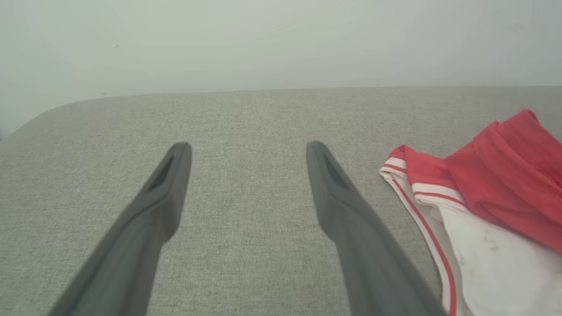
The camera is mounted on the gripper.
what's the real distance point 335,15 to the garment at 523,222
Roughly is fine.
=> ~51 cm.
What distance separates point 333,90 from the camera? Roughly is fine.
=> ~48 cm.
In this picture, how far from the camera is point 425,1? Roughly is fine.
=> ~58 cm.
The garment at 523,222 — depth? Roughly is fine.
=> ~21 cm.
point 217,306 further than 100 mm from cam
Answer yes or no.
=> Yes.
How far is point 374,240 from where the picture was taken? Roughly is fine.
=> ~7 cm.
